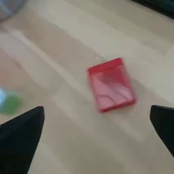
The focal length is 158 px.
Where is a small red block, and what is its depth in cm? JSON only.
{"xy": [111, 84], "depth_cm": 18.2}
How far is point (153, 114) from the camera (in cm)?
10.5
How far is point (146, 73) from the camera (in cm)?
20.2
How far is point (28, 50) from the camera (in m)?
0.267
